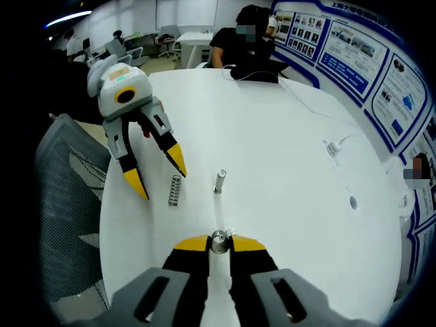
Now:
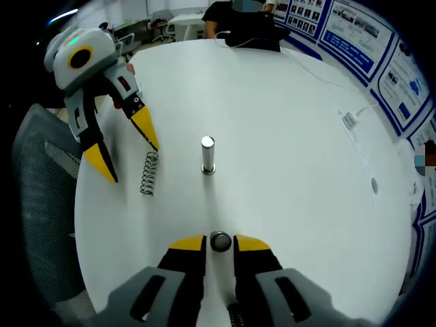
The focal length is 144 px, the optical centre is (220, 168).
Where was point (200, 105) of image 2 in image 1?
[211, 138]
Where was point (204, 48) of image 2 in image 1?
[213, 78]
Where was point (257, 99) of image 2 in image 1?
[256, 134]
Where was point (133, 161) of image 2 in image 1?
[159, 180]
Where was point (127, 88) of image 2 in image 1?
[162, 125]
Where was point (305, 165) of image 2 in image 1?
[289, 189]
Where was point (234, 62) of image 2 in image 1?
[238, 96]
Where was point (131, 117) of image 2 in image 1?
[166, 150]
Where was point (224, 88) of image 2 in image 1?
[230, 124]
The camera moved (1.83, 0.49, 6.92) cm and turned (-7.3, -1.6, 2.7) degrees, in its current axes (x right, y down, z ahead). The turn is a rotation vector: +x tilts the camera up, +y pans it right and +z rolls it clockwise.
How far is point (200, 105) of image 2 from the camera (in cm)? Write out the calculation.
Same point in image 1: (211, 138)
Lens distortion: too large to triangulate
Estimated depth ≈ 22.1 cm
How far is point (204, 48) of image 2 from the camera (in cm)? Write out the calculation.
Same point in image 1: (213, 78)
Lens distortion: too large to triangulate
Estimated depth ≈ 35.3 cm
